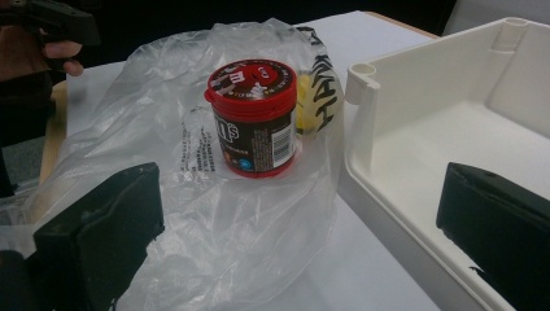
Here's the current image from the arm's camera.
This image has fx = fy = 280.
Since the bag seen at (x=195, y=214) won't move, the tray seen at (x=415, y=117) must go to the left in the image to meet it.
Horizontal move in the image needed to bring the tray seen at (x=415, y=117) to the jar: left.
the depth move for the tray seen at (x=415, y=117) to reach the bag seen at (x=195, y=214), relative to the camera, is closer
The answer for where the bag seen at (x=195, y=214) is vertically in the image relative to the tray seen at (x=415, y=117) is down.
